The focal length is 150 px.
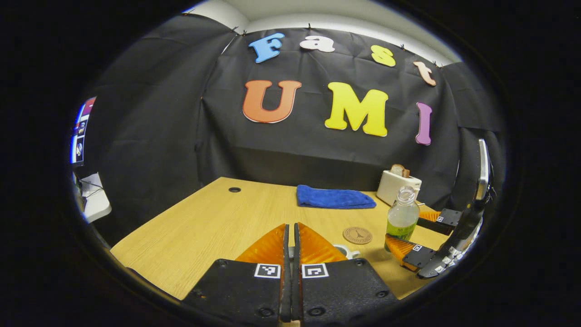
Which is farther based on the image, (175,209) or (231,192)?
(231,192)

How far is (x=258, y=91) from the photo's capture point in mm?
673

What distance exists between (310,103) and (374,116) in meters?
0.34

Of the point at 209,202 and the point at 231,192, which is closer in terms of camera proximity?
the point at 209,202

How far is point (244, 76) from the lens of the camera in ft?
2.18

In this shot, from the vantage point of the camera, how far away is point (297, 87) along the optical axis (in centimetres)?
65.7

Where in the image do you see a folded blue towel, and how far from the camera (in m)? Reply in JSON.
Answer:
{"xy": [335, 198], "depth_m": 0.535}

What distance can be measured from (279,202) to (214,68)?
38.16 inches

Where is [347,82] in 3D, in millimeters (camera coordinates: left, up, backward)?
(-300, 496, -601)

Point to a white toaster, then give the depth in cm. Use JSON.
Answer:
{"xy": [398, 185], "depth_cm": 46.6}

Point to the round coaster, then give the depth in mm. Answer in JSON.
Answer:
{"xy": [357, 235], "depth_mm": 318}

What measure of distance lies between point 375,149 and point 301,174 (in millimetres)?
404

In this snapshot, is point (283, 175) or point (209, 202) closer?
point (209, 202)

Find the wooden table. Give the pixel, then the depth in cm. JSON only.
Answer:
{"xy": [204, 218], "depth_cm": 32.1}

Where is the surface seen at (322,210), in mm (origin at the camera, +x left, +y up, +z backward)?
(-114, -182, -472)

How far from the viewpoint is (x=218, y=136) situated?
69.6 centimetres

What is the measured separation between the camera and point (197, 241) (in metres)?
0.22

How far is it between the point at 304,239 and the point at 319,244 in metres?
0.02

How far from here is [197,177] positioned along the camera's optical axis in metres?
0.71

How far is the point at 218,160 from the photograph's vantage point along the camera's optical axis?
2.349 ft

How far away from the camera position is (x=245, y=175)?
2.382 feet
